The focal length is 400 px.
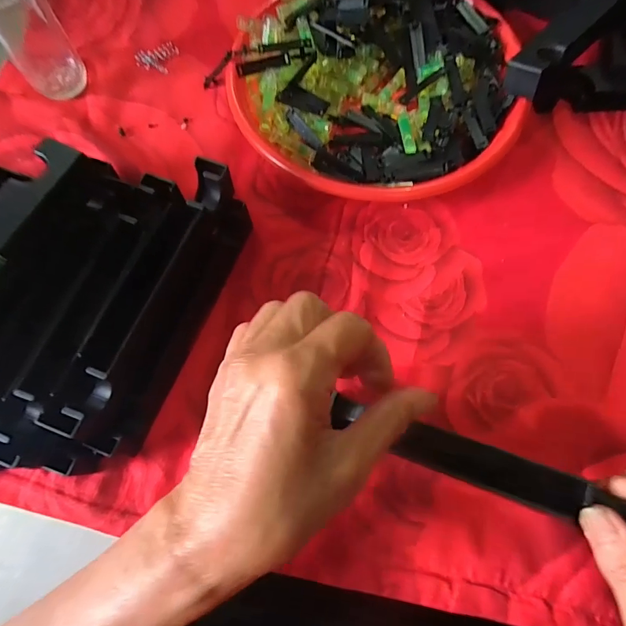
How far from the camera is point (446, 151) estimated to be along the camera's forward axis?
33.7cm

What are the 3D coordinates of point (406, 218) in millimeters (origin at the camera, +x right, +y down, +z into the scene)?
(79, -78, 333)

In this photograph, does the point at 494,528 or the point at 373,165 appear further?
the point at 373,165

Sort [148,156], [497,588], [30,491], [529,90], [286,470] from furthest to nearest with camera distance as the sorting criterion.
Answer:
[148,156] > [529,90] > [30,491] > [497,588] > [286,470]

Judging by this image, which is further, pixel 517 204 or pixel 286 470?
pixel 517 204

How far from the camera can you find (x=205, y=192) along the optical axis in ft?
0.967

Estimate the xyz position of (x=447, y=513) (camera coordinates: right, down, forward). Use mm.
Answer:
(90, 133, 251)

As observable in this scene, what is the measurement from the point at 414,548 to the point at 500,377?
13.3cm

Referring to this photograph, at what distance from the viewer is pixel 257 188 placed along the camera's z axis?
0.345 meters

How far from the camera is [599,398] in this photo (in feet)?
0.904

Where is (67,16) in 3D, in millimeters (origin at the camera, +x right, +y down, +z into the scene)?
(-243, -293, 422)

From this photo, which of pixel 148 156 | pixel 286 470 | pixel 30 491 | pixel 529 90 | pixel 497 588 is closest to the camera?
pixel 286 470

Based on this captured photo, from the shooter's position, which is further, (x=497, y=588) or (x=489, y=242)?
(x=489, y=242)

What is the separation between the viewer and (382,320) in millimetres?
302

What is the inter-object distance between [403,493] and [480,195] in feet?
0.819

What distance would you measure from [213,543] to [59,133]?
0.372 m

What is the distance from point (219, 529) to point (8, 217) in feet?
0.726

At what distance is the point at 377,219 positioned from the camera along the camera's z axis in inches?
13.12

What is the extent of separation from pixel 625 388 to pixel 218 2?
513 millimetres

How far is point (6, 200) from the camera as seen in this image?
0.816 feet

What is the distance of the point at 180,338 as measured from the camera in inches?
11.00

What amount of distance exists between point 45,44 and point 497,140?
40.3cm

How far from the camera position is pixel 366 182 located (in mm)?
337
